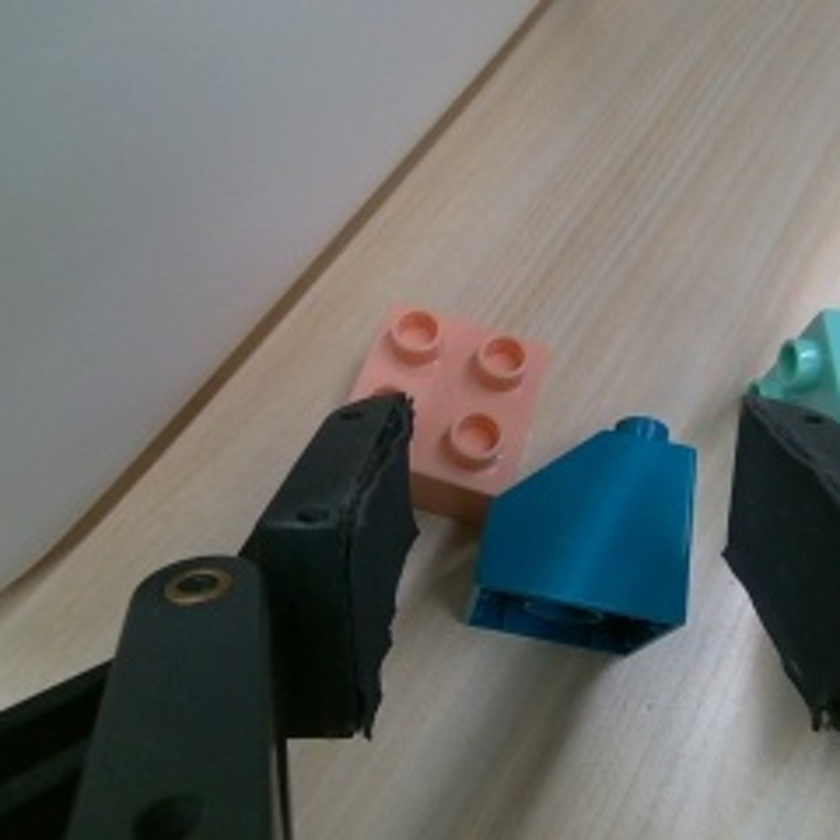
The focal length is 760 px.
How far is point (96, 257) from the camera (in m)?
0.095
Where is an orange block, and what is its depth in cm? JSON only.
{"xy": [467, 369], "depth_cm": 13.8}
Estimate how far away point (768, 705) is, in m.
0.138
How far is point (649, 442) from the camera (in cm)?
12.1
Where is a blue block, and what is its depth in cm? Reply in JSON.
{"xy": [586, 540], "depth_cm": 11.4}
